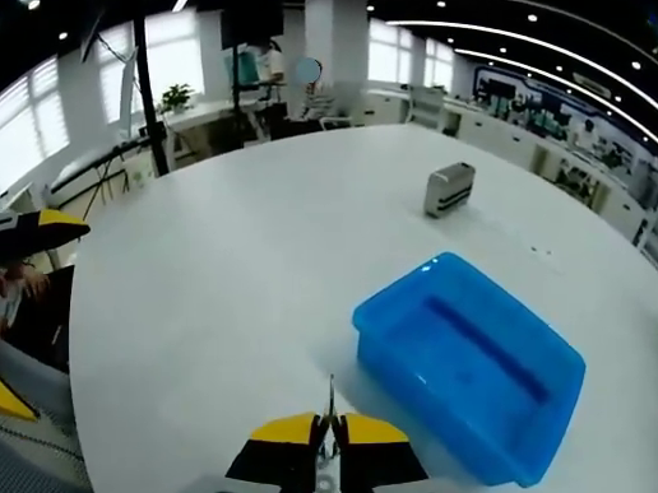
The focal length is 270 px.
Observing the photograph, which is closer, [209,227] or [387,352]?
[387,352]

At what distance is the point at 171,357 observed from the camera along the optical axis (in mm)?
189

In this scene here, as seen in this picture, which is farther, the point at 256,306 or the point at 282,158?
the point at 282,158

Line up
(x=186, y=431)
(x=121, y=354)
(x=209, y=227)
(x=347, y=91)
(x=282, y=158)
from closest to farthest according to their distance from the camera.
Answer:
(x=186, y=431) < (x=121, y=354) < (x=209, y=227) < (x=282, y=158) < (x=347, y=91)

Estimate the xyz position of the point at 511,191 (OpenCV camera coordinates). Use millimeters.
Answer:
(421, -142, 514)

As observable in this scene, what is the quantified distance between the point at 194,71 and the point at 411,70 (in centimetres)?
433.4

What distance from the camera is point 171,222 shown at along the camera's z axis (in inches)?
14.49

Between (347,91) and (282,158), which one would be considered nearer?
(282,158)

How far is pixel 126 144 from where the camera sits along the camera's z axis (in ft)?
1.597

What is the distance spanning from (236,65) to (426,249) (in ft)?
5.533

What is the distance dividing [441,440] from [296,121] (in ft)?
7.497

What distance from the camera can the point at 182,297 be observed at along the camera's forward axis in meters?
0.246

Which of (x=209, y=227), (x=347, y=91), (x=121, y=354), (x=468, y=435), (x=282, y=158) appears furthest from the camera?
(x=347, y=91)

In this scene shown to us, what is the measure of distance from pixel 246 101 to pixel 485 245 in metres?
2.176

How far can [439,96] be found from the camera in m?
2.271

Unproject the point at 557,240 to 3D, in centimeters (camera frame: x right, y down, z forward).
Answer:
(42.0, -3.0, 36.5)

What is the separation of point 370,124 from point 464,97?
3.731 meters

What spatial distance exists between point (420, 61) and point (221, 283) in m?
6.527

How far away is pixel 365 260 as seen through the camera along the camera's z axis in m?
0.296

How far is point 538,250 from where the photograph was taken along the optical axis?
332 mm

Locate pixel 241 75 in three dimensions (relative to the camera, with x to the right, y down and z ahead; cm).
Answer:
(-53.7, -110.4, 139.9)

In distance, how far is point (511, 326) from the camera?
0.182 metres

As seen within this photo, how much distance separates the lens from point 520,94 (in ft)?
11.621
